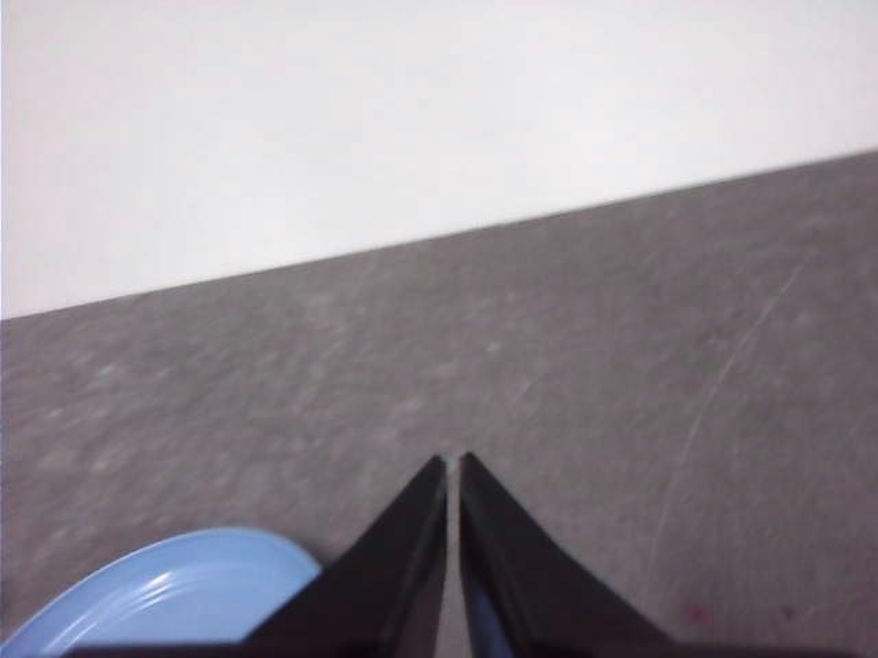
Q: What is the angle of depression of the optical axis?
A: Approx. 29°
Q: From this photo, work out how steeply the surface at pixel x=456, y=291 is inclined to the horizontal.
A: Approx. 0°
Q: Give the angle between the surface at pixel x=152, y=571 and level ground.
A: Approx. 47°
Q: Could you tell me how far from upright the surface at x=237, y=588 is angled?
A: Approx. 66°
